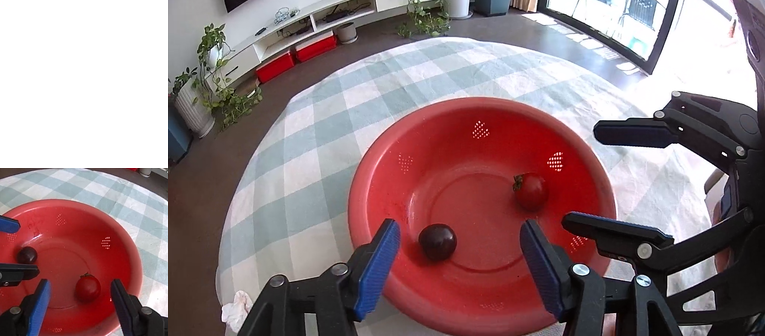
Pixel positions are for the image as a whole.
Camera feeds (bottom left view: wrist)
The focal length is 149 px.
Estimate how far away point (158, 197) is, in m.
0.399
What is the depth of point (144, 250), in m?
0.256
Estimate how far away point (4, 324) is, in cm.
6.0
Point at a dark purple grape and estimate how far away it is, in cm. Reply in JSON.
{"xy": [26, 255], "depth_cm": 18.8}
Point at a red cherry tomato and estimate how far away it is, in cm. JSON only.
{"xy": [88, 289], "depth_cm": 17.2}
